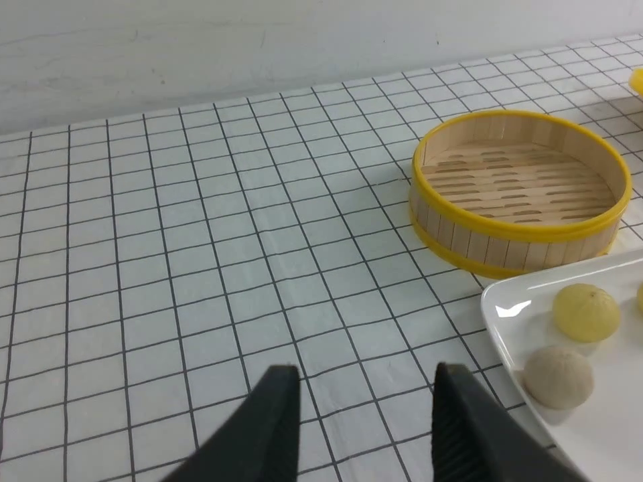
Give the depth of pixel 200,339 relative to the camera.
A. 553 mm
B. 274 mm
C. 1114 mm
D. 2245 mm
A
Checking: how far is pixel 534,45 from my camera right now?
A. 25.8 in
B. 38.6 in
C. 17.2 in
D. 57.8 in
B
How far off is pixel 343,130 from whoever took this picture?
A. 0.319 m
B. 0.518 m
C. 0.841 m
C
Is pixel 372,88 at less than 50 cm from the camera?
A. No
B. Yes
A
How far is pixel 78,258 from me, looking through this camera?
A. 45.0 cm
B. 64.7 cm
B
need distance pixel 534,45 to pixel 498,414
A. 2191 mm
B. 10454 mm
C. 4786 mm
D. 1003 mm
D
